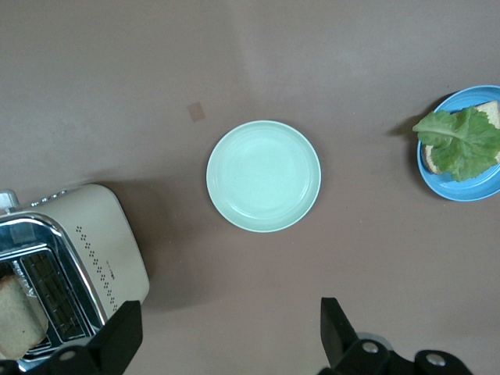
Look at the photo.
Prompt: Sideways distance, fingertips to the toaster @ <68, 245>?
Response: left by 0.23 metres

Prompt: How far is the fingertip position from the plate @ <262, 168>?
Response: 0.39 metres

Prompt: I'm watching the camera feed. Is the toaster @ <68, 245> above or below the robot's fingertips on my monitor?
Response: above

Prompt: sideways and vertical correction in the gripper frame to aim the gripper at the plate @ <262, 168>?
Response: right by 0.03 metres, then up by 0.07 metres

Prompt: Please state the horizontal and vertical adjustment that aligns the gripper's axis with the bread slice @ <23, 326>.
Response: left by 0.30 metres, then down by 0.14 metres

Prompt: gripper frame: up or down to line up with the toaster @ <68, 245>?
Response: down

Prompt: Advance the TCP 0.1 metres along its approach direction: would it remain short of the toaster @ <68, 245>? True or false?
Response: true

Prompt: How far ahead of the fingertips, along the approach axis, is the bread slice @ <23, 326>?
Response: 0.23 metres

